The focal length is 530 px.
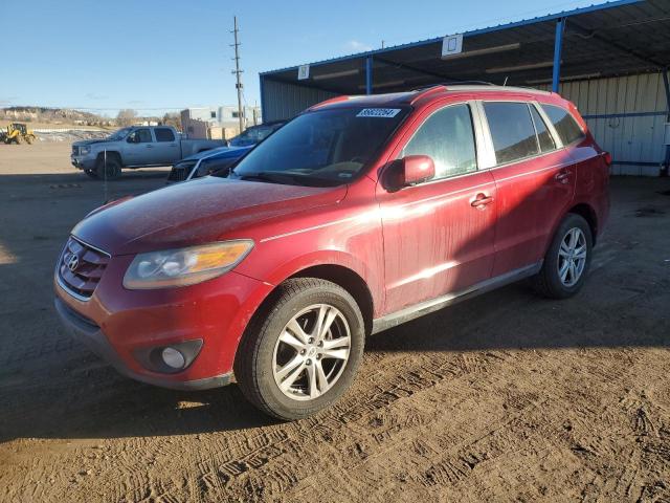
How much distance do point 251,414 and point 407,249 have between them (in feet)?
4.51

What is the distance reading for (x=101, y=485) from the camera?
8.15 ft

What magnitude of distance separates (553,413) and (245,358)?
1756 millimetres

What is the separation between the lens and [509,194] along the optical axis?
3996 mm

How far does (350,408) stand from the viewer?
10.2 ft

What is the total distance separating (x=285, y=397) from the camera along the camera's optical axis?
2861mm

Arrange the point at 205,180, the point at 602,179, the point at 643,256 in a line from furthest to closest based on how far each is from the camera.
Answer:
the point at 643,256
the point at 602,179
the point at 205,180

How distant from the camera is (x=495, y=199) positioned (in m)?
3.89

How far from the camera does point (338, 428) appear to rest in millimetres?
2908

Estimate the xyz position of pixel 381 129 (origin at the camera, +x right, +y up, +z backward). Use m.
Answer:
(0.32, 0.83, -3.59)

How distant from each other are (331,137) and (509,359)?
202 centimetres

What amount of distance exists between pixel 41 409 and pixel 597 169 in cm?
490

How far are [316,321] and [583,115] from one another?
18.1m

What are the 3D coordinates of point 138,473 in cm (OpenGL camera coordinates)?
(-96, -108, -257)

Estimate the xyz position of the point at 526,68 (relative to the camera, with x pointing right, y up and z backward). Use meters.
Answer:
(6.32, 6.04, -17.42)

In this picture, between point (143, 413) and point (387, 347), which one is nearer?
point (143, 413)

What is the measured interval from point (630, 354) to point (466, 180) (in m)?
1.68

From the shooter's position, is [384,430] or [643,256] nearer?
[384,430]

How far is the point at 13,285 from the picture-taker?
5.54m

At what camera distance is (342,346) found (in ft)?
10.1

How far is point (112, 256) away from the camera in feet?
8.81

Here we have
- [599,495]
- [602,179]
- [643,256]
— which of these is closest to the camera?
[599,495]

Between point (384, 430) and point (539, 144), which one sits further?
point (539, 144)
